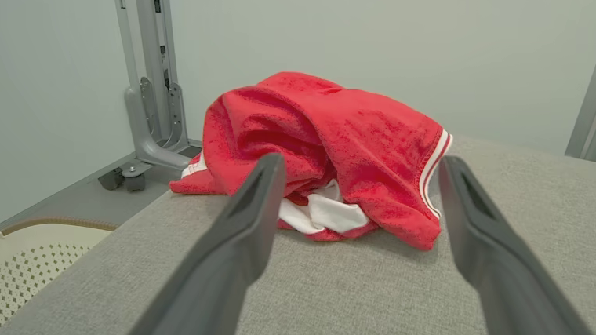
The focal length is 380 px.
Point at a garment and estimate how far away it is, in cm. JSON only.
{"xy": [333, 151], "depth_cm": 28.5}
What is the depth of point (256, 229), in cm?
8.1
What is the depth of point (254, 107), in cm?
29.6
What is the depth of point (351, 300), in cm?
26.7
